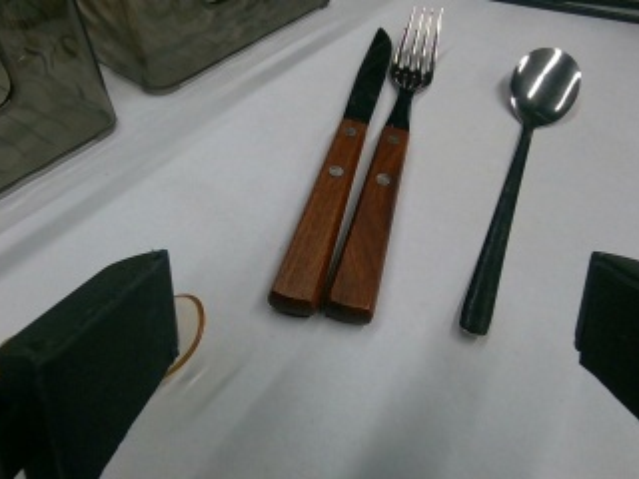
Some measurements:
Operator: What depth would a depth sensor at the camera report for the spot at pixel [630, 332]? Roughly is fine.
Robot: 0.07 metres
Operator: What's the depth of the spot at pixel [46, 268] in this frame? Roughly is fine.
Robot: 0.15 metres
Operator: How far away does the spot at pixel [96, 406] sit from the point where this was shot? Roughly is fine.
Robot: 0.07 metres
Operator: Find the depth of the spot at pixel [38, 54]. Roughly is fine.
Robot: 0.15 metres
Operator: The spot at pixel [96, 406] to the spot at pixel [38, 54], how far? Roughly is fine.
Robot: 0.14 metres
Operator: Depth estimate for the spot at pixel [460, 222], please. Roughly is fine.
Robot: 0.17 metres
